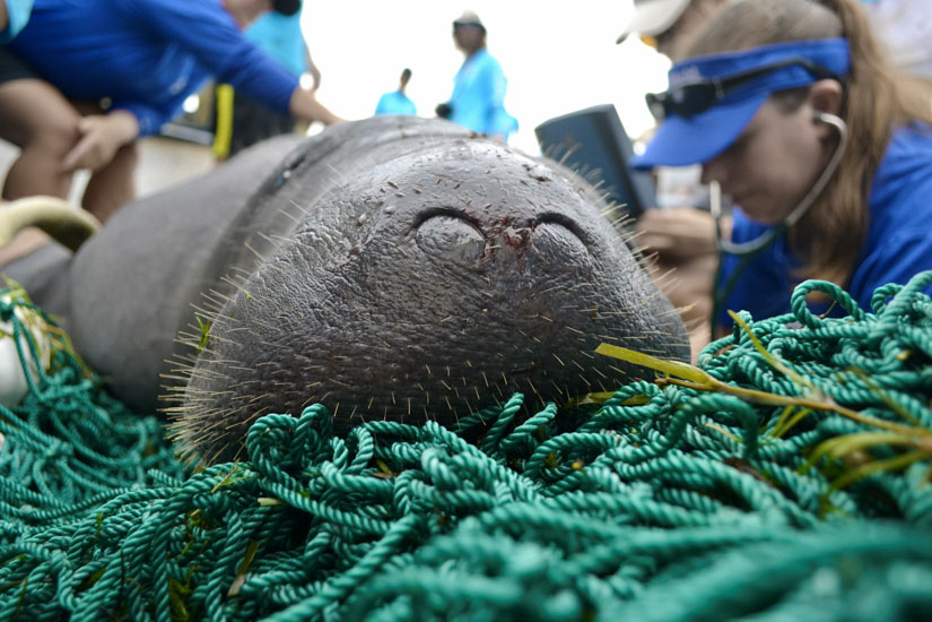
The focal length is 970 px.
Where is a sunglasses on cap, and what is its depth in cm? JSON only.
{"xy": [717, 91], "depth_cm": 97.1}
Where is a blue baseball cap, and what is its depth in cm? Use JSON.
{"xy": [732, 95], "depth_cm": 96.7}
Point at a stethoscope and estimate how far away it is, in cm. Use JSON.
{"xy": [772, 233], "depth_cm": 97.1}
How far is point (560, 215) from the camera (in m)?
0.56
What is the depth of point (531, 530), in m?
0.46
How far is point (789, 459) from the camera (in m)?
0.49
